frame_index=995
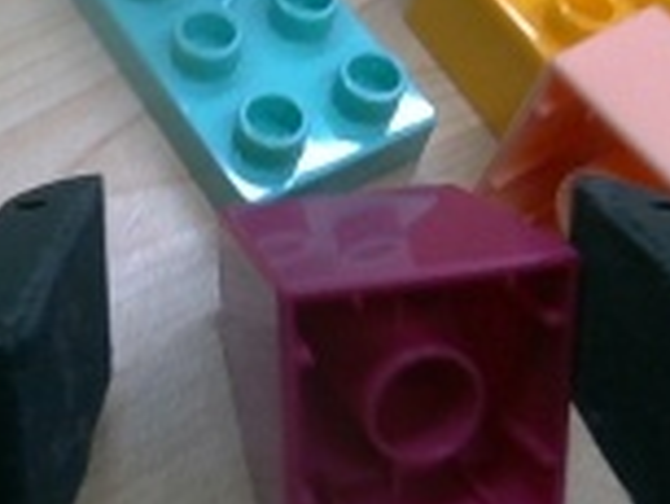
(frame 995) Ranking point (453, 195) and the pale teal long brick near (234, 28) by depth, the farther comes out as the pale teal long brick near (234, 28).
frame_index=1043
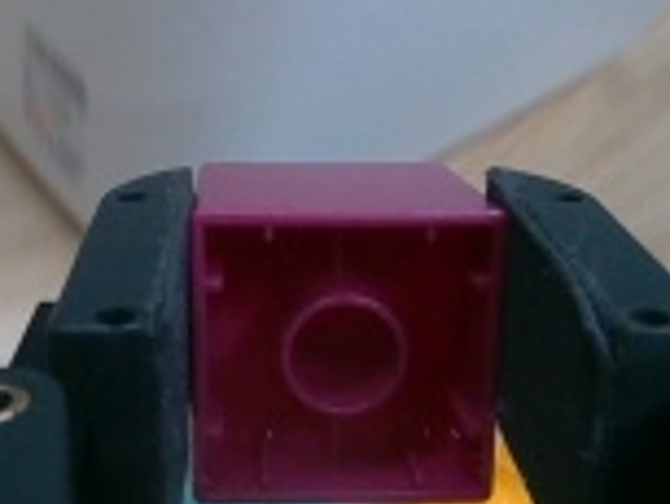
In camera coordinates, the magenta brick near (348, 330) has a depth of 3.9 inches.
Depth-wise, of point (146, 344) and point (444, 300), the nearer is point (146, 344).
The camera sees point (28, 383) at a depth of 2.8 inches.
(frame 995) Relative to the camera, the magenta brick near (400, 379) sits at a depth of 3.4 inches.
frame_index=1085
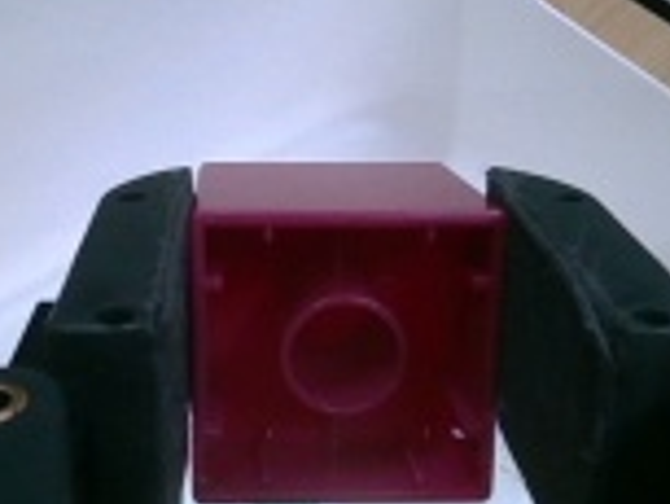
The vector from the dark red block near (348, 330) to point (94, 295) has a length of 1.2 inches.
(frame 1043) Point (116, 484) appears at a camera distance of 3.0 inches.
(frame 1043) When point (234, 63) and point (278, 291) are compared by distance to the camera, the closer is point (278, 291).
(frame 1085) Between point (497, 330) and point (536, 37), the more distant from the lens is point (536, 37).
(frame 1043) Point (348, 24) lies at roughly 7.6 inches from the camera.
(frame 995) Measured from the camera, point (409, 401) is 3.4 inches away.
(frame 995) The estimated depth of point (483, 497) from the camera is 3.5 inches.
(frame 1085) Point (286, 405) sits 4.0 inches from the camera.
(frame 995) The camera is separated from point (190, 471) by 4.4 inches.
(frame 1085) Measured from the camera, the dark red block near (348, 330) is 3.9 inches away.
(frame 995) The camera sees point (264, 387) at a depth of 3.4 inches.
